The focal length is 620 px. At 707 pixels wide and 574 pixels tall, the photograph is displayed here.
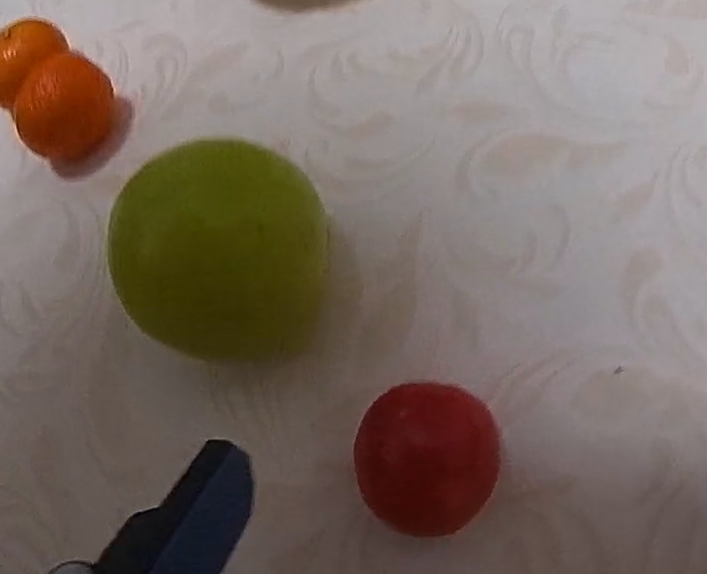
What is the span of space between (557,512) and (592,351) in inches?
1.59

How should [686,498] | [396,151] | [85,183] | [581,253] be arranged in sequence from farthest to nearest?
[85,183]
[396,151]
[581,253]
[686,498]

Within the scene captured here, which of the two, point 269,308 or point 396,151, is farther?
point 396,151

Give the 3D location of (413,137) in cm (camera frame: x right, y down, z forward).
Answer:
(1.7, -4.4, 17.4)

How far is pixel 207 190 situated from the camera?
12.2 cm

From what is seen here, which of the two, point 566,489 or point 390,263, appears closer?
point 566,489

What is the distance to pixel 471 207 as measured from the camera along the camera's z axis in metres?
0.162

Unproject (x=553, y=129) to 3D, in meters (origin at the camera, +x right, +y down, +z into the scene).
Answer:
(0.057, -0.046, 0.166)

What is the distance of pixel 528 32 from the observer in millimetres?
182

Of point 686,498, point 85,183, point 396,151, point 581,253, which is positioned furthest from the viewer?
point 85,183

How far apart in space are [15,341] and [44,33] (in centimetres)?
11.4

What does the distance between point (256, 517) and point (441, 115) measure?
0.403 ft

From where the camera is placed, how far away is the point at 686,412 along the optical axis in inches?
5.11

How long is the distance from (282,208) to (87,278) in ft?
0.290

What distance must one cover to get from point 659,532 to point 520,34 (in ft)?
0.508

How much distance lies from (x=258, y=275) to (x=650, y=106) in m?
0.126

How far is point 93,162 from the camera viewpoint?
198mm

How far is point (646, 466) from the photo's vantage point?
0.418 feet

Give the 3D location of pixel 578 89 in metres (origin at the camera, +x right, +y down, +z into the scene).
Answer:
(0.067, -0.061, 0.170)

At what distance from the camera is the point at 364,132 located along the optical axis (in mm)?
178

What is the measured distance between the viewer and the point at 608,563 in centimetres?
12.1

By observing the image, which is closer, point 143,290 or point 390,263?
point 143,290

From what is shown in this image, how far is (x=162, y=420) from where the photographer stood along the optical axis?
0.158 metres
